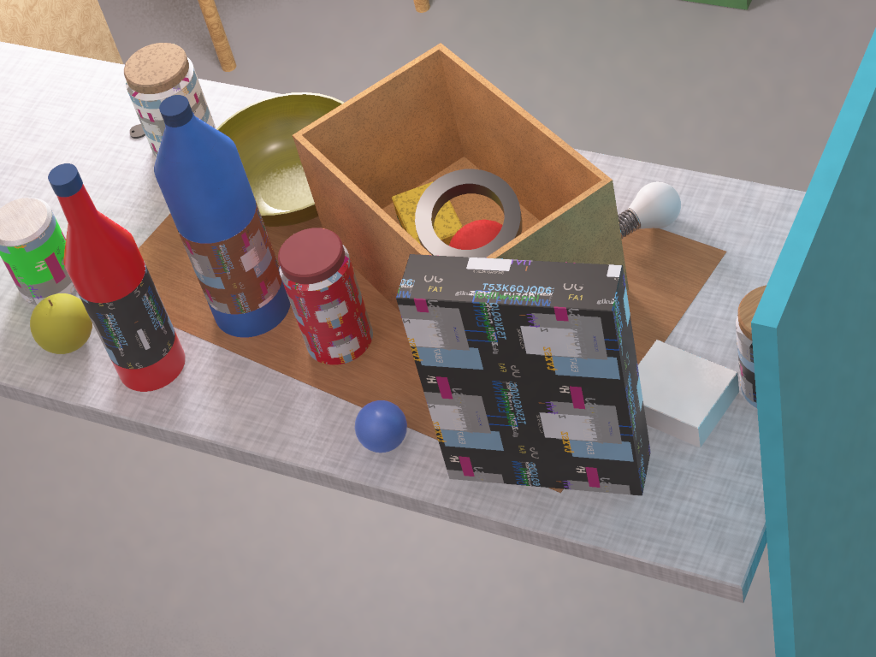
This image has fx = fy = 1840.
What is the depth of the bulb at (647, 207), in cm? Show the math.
Physical span: about 4.6 cm
Opposite edges: (642, 187), (653, 228)
Span in pixels = sqrt((653 - 642)^2 + (228 - 187)^2) = 42 px
Distance = focal length * physical span / span in pixels = 1840 * 4.6 / 42 = 201.5 cm
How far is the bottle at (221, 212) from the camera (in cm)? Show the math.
Physical span: about 8.6 cm
Opposite edges: (177, 229), (255, 200)
Span in pixels = sqrt((255 - 177)^2 + (229 - 200)^2) = 83 px
Distance = focal length * physical span / span in pixels = 1840 * 8.6 / 83 = 190.7 cm
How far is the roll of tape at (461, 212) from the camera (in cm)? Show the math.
Physical span: about 10.9 cm
Opposite edges: (416, 210), (521, 215)
Span in pixels = sqrt((521 - 416)^2 + (215 - 210)^2) = 105 px
Distance = focal length * physical span / span in pixels = 1840 * 10.9 / 105 = 191.0 cm
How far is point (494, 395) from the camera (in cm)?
173.0
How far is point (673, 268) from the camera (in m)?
1.988
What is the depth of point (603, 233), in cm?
189.4
